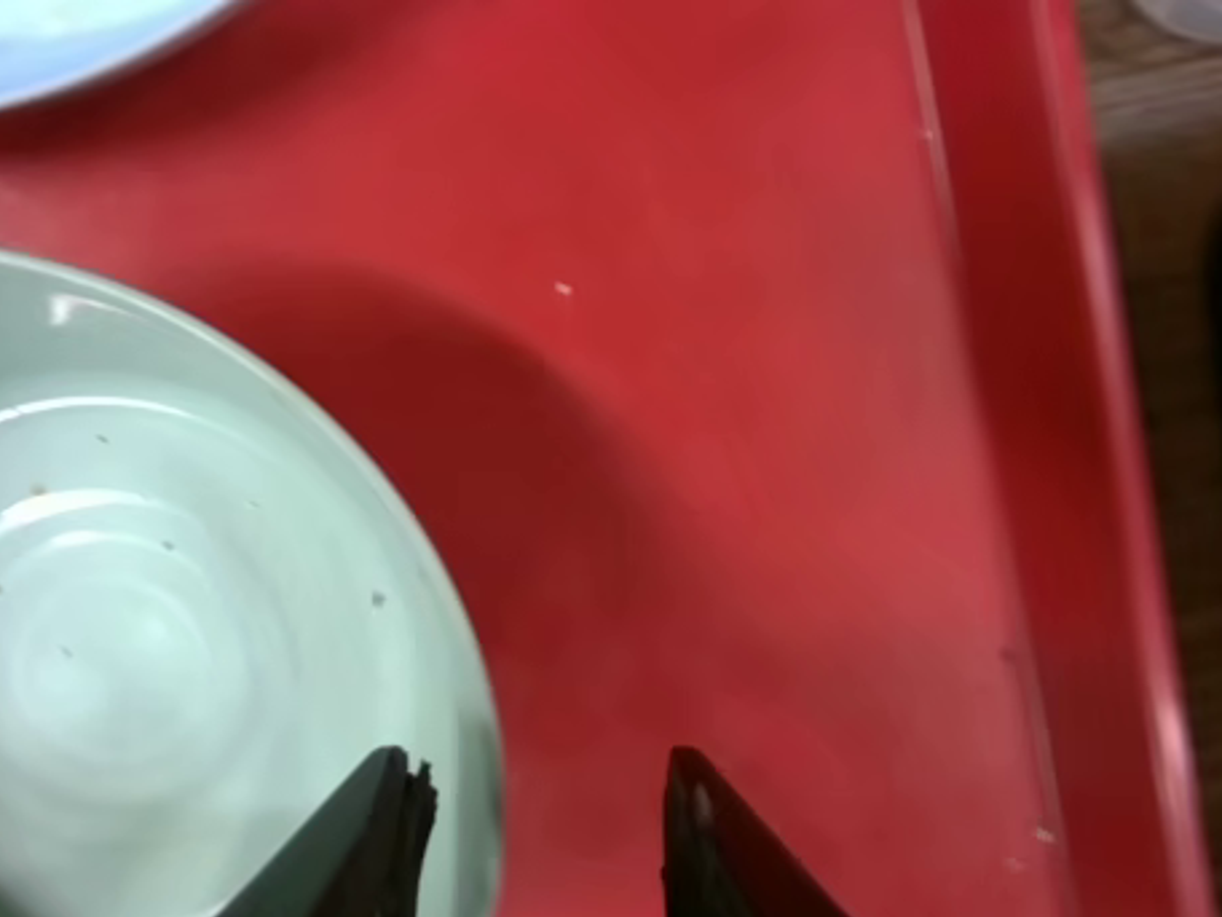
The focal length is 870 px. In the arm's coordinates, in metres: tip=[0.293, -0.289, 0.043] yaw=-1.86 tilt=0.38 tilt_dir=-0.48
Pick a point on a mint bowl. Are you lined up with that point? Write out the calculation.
Mint bowl: pixel (38, 644)
Going straight down, the gripper lands at: (518, 666)
Error right in the picture ≈ -0.075 m
Error up in the picture ≈ 0.005 m
Picture right, in the arm's axes = (cos(yaw), sin(yaw)) = (cos(-1.86), sin(-1.86)) = (-0.285, -0.958)
Picture up, in the arm's axes = (-sin(yaw), cos(yaw)) = (0.958, -0.285)
Move = error right × picture right + error up × picture up = -0.075 × (-0.285, -0.958) + 0.005 × (0.958, -0.285) = (0.026, 0.070) m
Target = tip + move = (0.293, -0.289) + (0.026, 0.070) = (0.319, -0.219) m
Distance to move = √(0.026² + 0.070²) = 0.075 m
Lined up (within 0.02 m)? 0.075 ≥ 0.02, so no
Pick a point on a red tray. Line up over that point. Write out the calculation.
Red tray: pixel (813, 349)
Going straight down, the gripper lands at: (518, 666)
Error right in the picture ≈ 0.047 m
Error up in the picture ≈ 0.053 m
Picture right, in the arm's axes = (cos(yaw), sin(yaw)) = (cos(-1.86), sin(-1.86)) = (-0.285, -0.958)
Picture up, in the arm's axes = (-sin(yaw), cos(yaw)) = (0.958, -0.285)
Move = error right × picture right + error up × picture up = 0.047 × (-0.285, -0.958) + 0.053 × (0.958, -0.285) = (0.037, -0.060) m
Target = tip + move = (0.293, -0.289) + (0.037, -0.060) = (0.330, -0.349) m
Distance to move = √(0.037² + (-0.060)²) = 0.070 m
Lined up before moving (within 0.02 m)? 0.070 ≥ 0.02, so no
